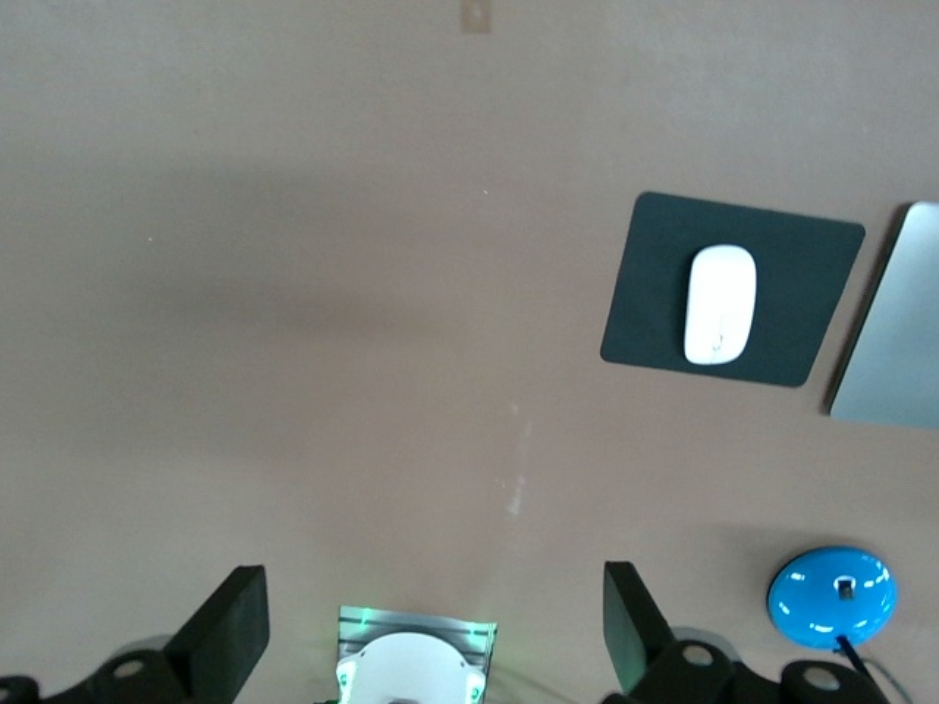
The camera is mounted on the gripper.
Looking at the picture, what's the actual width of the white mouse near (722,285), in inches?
Approximately 2.3 inches.

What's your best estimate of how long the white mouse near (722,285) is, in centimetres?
Approximately 10.9 centimetres.

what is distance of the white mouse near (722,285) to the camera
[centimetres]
Approximately 49.6 centimetres.

